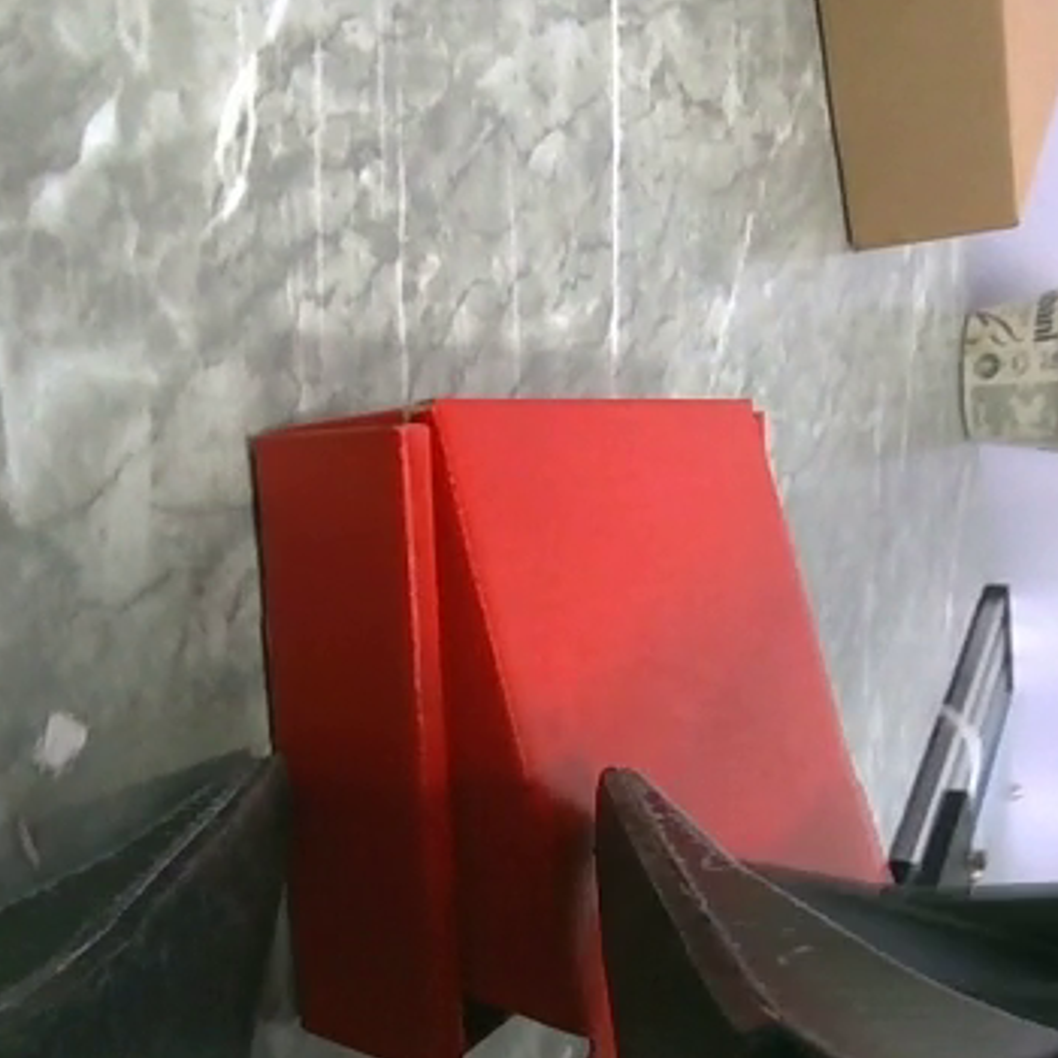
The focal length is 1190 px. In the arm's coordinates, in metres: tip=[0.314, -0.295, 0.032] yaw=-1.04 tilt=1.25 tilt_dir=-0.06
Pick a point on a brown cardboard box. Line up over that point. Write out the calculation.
Brown cardboard box: pixel (941, 7)
Spot straight below the gripper: (429, 788)
Error right in the picture ≈ 0.223 m
Error up in the picture ≈ 0.206 m
Picture right, in the arm's axes = (cos(yaw), sin(yaw)) = (cos(-1.04), sin(-1.04)) = (0.506, -0.862)
Picture up, in the arm's axes = (-sin(yaw), cos(yaw)) = (0.862, 0.506)
Move = error right × picture right + error up × picture up = 0.223 × (0.506, -0.862) + 0.206 × (0.862, 0.506) = (0.290, -0.088) m
Goal = tip + move = (0.314, -0.295) + (0.290, -0.088) = (0.604, -0.383) m
Distance to move = √(0.290² + (-0.088)²) = 0.303 m
Already lined up (within 0.02 m)? 0.303 ≥ 0.02, so no
